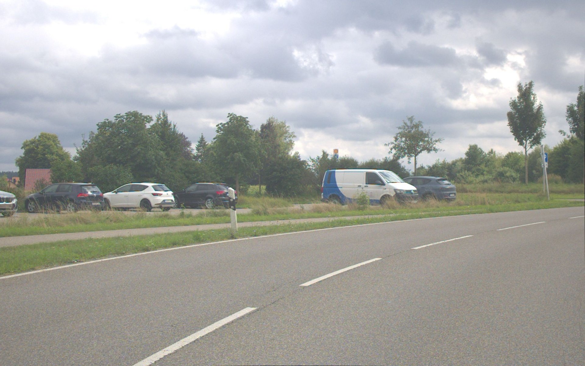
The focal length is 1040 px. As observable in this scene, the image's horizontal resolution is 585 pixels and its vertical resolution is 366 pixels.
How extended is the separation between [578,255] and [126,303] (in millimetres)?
9216

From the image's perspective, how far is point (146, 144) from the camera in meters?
58.6

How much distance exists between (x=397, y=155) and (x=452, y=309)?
62.8m

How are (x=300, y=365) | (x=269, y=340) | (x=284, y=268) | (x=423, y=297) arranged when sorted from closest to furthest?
(x=300, y=365) < (x=269, y=340) < (x=423, y=297) < (x=284, y=268)

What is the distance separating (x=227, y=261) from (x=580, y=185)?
58142mm

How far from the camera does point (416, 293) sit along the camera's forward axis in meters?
12.2

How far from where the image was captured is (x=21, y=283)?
1271cm

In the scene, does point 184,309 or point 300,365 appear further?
point 184,309

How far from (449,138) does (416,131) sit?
3558 mm

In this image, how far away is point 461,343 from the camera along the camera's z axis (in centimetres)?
904

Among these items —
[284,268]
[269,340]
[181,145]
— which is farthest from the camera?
[181,145]

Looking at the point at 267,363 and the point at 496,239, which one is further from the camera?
the point at 496,239

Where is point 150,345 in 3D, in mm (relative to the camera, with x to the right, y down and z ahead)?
(-1175, 1382, 8751)

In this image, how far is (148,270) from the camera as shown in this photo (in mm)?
14570

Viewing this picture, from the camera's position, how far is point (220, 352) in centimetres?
847

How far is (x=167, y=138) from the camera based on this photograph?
59434 mm

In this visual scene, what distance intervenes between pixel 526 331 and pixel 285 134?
206 ft

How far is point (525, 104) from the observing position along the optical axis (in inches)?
2882

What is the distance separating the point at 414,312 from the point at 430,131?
62923 millimetres

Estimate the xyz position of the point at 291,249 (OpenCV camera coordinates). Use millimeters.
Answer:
(11, 1211, 18072)

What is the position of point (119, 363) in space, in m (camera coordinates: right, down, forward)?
(-1.31, 1.39, 7.99)

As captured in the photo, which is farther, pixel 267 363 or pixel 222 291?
pixel 222 291

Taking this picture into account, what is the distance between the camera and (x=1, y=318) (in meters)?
9.99
